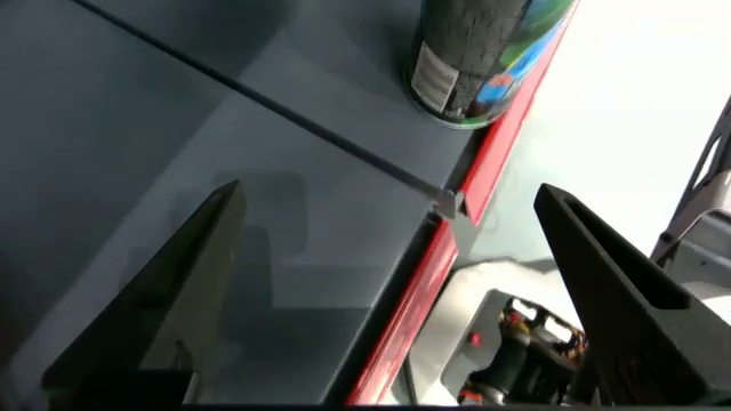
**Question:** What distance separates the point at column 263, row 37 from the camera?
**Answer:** 233 mm

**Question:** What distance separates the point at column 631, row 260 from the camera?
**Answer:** 94 mm

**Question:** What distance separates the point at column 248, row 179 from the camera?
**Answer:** 204 mm

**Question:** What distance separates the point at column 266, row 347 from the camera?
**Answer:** 178 mm

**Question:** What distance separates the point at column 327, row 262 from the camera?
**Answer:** 191 mm

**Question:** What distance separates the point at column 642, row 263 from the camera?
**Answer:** 91 mm

